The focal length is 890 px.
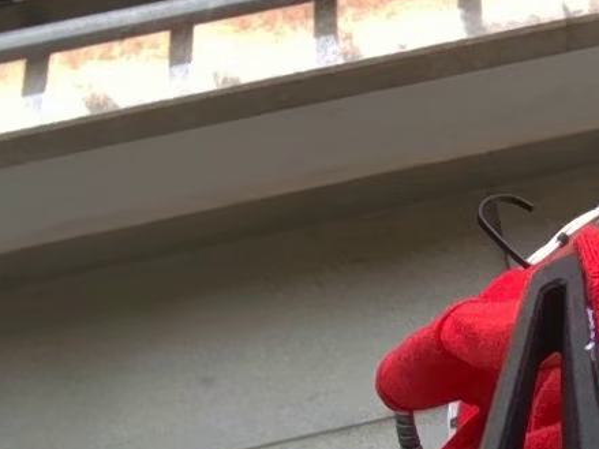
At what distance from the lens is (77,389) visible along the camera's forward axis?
41.61 inches

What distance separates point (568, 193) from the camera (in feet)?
3.303

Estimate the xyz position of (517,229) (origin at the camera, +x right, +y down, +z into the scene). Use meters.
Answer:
(0.249, 0.004, 1.002)

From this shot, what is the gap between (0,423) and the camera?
41.90 inches

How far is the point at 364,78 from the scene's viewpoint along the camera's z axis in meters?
0.826

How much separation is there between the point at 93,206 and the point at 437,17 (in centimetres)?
40.9

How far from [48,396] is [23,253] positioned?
0.159m

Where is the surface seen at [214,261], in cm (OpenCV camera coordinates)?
(-9.2, 4.5, 108.3)

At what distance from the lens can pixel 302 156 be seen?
933mm

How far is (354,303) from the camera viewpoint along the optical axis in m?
1.014

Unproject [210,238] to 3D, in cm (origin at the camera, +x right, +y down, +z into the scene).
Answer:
(-9.5, 1.8, 107.2)

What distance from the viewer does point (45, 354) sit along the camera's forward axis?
1.087m

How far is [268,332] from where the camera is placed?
3.368 ft

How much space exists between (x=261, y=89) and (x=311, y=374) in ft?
1.073

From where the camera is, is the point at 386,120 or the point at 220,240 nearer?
the point at 386,120

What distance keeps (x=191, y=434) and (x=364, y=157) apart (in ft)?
1.157

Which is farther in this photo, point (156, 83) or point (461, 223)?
point (461, 223)

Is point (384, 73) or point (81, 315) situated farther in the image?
point (81, 315)

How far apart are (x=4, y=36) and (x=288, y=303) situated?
0.378 meters

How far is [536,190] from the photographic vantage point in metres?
1.017

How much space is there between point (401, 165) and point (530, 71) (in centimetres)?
19.1
